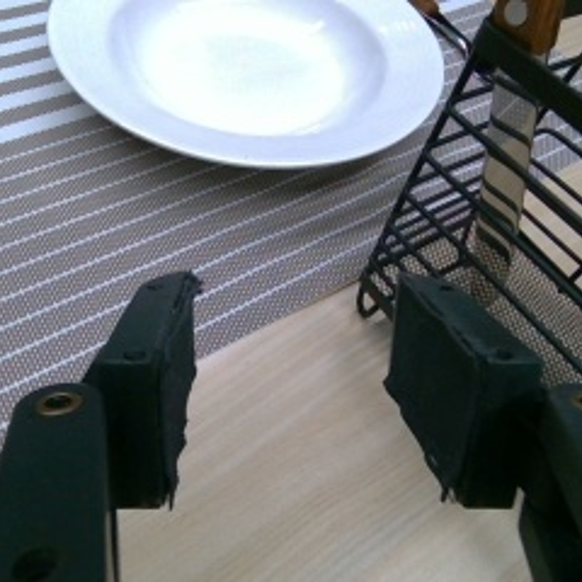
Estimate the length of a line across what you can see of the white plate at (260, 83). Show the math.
Physical size ≈ 18.5 cm
Edge pixels: (71, 83), (442, 83)
Apparent size = 442 - 71 = 371 px
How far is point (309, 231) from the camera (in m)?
0.255
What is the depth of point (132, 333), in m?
0.083
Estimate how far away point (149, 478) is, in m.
0.079
